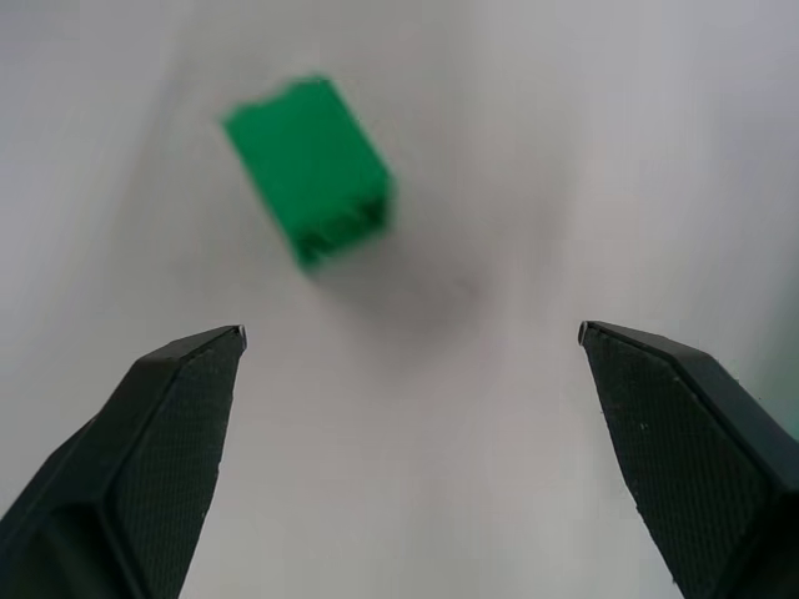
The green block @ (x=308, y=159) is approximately 3.1 cm in width.
